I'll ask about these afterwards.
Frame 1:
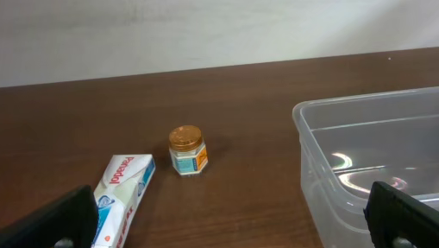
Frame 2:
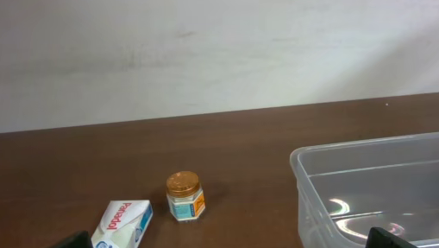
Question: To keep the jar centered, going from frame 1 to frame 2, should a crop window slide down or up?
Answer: Down.

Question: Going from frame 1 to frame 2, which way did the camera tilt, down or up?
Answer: Up.

